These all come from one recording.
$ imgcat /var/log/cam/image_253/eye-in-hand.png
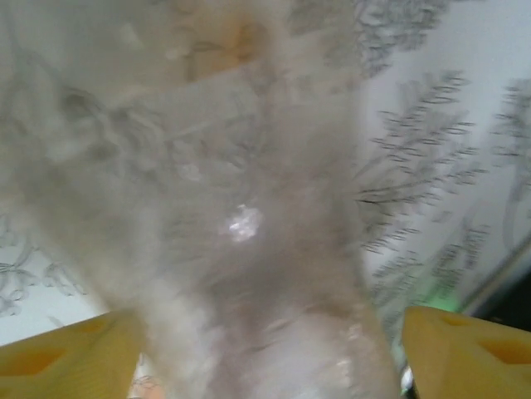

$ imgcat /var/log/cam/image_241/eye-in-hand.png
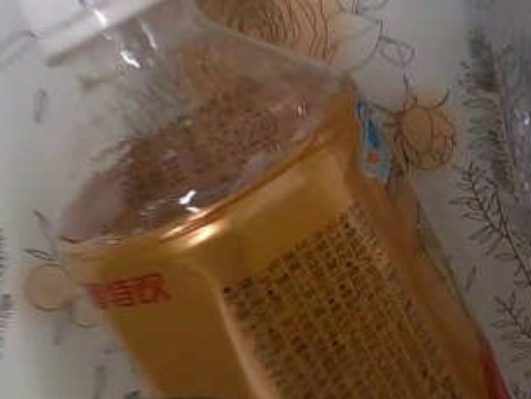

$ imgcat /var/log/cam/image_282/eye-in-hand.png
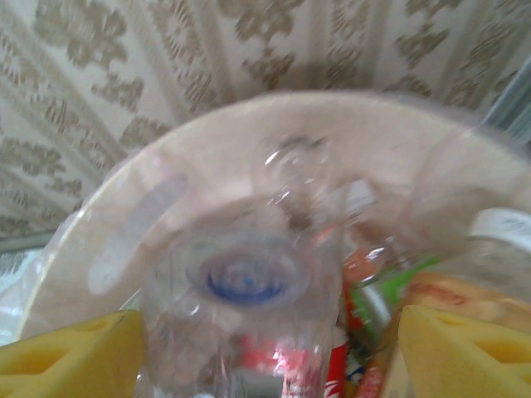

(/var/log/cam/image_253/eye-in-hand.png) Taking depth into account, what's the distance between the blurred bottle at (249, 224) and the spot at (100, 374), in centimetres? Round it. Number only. 5
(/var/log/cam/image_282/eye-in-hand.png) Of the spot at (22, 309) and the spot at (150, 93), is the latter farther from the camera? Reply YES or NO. YES.
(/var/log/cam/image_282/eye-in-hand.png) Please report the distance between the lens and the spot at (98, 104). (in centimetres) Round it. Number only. 31
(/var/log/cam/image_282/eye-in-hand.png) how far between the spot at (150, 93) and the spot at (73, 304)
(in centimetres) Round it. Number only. 21
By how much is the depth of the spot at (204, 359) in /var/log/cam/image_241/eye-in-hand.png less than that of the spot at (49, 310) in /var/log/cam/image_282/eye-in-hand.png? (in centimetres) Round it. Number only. 4
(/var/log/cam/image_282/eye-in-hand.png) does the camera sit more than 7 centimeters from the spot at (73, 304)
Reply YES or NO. YES.
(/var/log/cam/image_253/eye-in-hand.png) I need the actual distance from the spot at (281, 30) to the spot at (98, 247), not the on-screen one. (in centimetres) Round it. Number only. 8
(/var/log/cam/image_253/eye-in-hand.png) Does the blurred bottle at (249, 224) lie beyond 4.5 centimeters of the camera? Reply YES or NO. YES.
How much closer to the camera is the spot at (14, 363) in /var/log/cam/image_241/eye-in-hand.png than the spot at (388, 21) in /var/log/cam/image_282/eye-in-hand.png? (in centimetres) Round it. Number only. 12
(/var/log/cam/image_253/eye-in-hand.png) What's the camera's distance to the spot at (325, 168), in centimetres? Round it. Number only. 10
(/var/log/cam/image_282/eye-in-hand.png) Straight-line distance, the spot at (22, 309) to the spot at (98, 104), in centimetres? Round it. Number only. 23
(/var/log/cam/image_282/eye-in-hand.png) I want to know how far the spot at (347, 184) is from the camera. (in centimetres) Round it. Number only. 24
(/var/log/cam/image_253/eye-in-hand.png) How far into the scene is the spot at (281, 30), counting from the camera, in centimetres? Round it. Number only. 8
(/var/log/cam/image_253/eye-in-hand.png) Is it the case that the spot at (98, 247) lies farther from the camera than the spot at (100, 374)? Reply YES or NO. YES.
